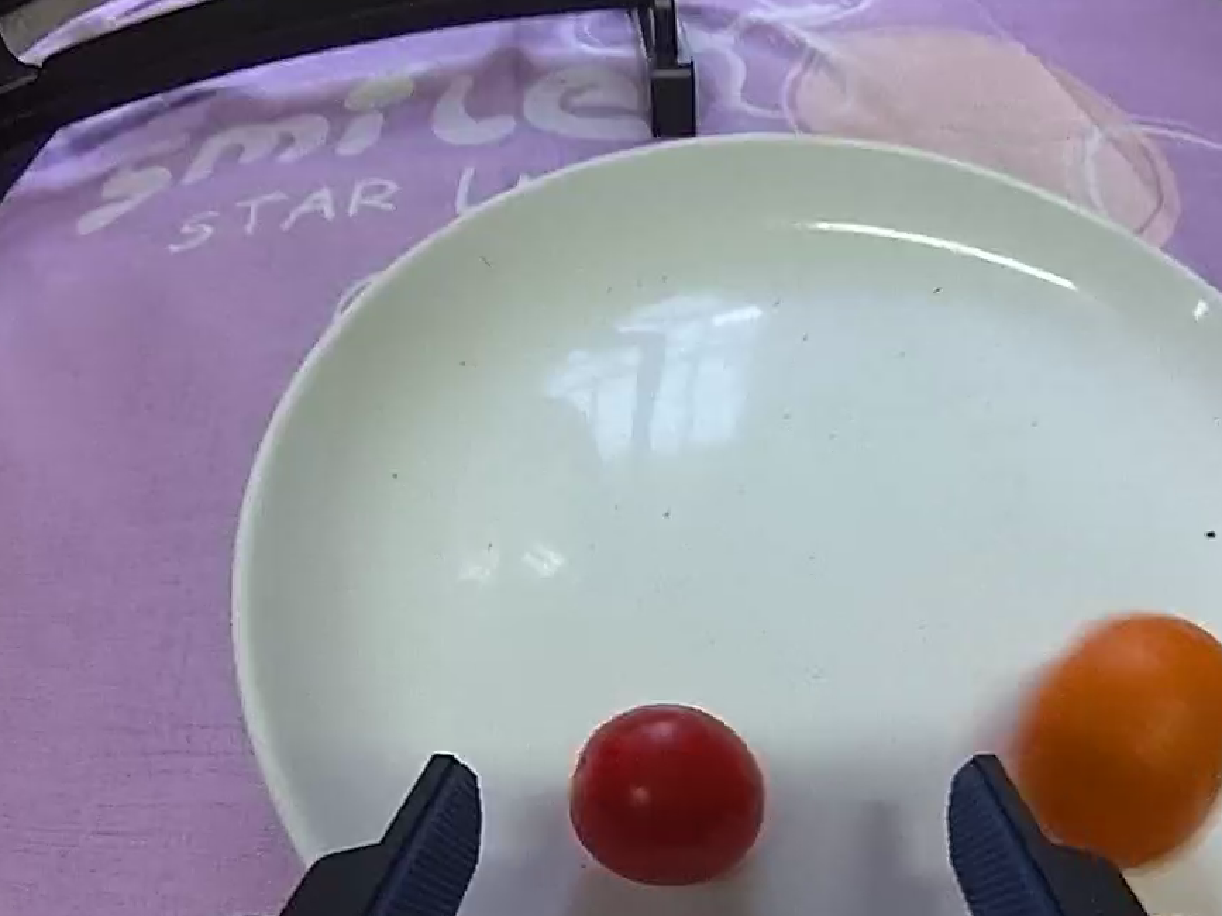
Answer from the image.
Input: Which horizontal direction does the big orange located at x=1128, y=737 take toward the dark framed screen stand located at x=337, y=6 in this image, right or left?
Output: left
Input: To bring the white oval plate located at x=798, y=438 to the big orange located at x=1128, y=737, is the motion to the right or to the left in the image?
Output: right
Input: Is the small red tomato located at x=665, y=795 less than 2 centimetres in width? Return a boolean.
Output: false
